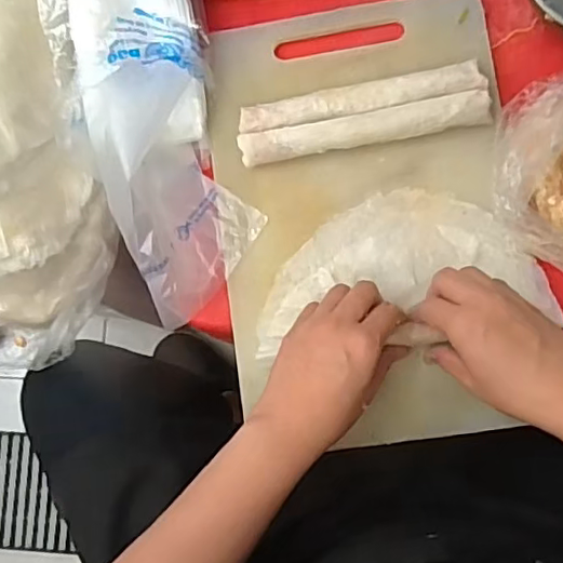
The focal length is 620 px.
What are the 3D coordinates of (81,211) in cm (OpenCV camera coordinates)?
(-17.9, -6.0, 57.7)

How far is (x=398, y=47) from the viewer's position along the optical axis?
0.589 metres

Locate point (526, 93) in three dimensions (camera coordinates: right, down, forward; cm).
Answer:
(18.4, -13.8, 46.8)

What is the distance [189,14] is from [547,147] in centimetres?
32.7

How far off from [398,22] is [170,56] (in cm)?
21.7

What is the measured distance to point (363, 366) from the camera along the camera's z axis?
43.9 cm

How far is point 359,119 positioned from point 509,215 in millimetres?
153

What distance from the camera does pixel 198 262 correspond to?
1.821 feet

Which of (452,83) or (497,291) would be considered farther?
(452,83)

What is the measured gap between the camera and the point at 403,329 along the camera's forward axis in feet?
1.664

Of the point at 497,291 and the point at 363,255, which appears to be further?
the point at 363,255

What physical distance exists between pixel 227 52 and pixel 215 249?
0.182 metres

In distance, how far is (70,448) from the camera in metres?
0.574

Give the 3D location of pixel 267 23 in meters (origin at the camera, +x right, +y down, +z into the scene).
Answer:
(-0.011, -0.236, 0.599)

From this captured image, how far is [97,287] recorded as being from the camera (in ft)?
1.851

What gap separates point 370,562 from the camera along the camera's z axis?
422mm

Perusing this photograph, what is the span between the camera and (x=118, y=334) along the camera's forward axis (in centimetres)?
117.8

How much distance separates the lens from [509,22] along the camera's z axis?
0.583 metres

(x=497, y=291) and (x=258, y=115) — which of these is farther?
(x=258, y=115)

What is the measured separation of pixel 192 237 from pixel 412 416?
0.246 meters

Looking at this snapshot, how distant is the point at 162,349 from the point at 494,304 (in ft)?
2.462
